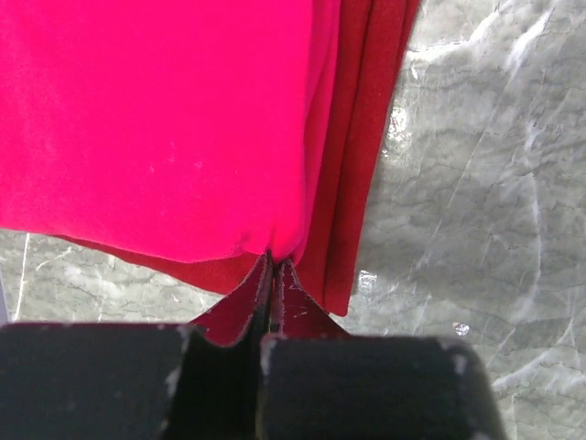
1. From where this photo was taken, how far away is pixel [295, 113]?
That's 6.0 inches.
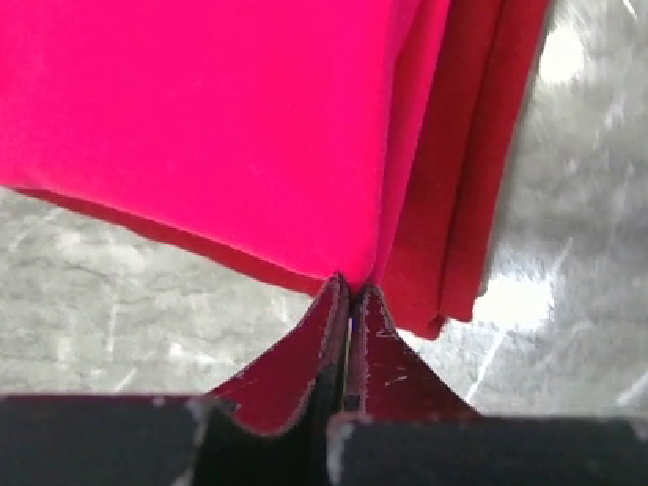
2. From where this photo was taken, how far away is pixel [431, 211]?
That's 7.8 inches.
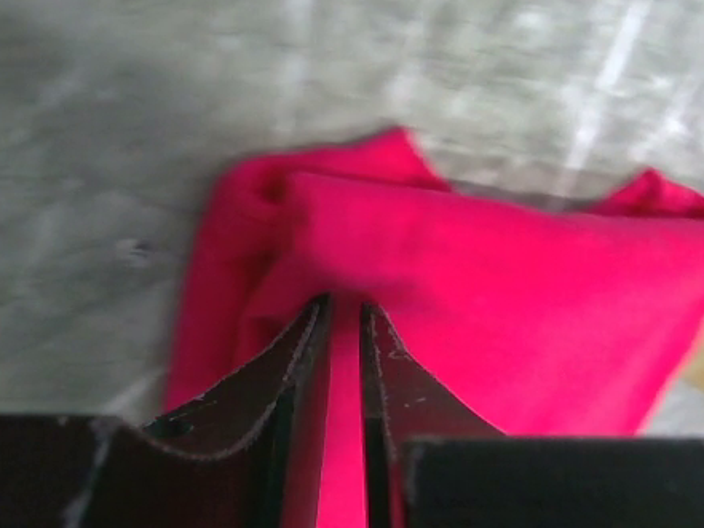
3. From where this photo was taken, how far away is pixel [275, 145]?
That's 5.4 inches.
